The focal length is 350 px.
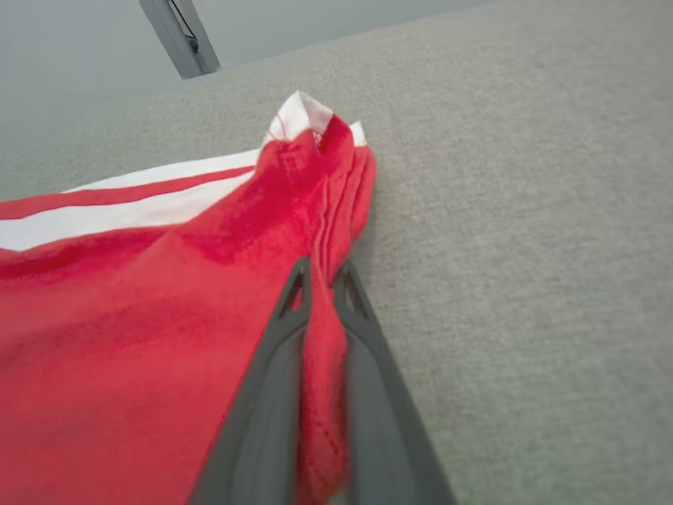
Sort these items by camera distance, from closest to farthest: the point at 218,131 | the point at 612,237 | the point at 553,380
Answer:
the point at 553,380 → the point at 612,237 → the point at 218,131

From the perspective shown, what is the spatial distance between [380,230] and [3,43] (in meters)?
0.70

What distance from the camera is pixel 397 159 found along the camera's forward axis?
0.16 m

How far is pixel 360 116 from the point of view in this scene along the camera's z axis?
0.616 feet

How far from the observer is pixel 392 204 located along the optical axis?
5.73 inches

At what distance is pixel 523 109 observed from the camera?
16.8 centimetres

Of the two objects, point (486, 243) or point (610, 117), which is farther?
point (610, 117)

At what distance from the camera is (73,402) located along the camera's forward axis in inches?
4.26

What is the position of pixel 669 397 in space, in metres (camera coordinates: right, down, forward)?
(0.091, 0.039, 0.091)

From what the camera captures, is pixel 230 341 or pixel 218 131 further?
pixel 218 131

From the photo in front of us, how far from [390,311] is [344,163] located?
61 mm

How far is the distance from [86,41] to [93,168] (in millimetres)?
453

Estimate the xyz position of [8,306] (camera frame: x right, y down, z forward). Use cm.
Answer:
(-14.3, 2.4, 14.0)

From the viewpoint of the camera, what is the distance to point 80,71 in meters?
0.53

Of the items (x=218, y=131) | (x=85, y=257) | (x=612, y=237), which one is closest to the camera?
(x=612, y=237)

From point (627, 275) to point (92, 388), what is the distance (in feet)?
0.59

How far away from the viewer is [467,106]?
0.18m

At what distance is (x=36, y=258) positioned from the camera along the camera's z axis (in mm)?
148

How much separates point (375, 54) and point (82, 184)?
0.21 m

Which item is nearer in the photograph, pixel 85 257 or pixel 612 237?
pixel 612 237

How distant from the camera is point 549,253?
0.12m

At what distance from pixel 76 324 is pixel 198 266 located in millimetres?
49

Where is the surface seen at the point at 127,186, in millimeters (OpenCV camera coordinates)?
(-115, -36, 182)
